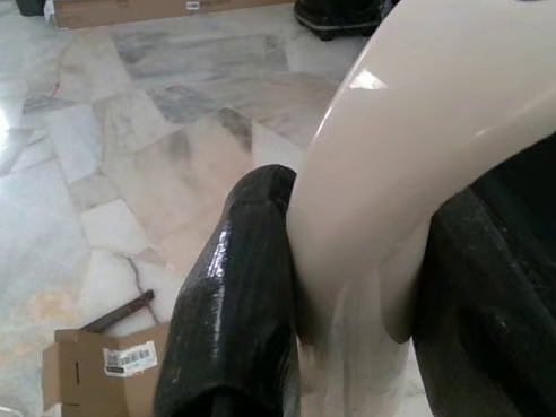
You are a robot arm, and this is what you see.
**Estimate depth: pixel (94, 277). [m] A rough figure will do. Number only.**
0.96

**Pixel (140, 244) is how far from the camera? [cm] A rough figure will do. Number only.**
102

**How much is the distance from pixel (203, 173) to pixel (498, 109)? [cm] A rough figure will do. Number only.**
112

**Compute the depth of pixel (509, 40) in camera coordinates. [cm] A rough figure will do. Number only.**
8

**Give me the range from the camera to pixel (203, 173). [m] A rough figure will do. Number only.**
1.17

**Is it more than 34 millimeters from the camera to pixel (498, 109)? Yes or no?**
yes

